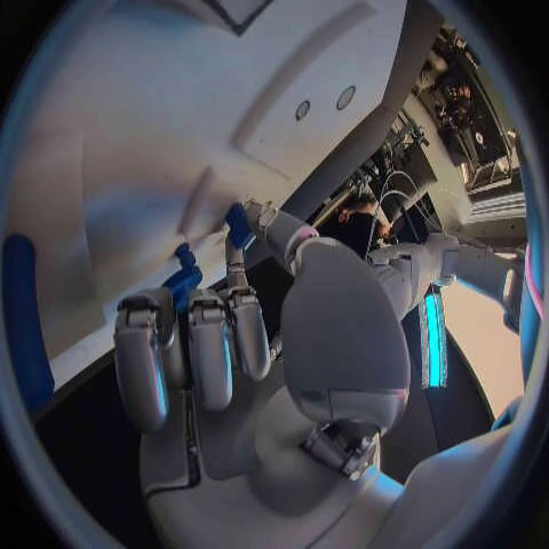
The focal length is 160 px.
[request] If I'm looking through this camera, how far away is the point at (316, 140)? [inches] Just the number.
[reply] 4.9
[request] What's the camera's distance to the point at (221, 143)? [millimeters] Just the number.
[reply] 70
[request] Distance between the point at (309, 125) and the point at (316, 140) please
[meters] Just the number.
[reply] 0.032
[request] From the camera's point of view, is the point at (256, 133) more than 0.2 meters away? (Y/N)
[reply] N
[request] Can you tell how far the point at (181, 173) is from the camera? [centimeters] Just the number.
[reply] 6.5
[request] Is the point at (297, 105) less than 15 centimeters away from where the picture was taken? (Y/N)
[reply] Y
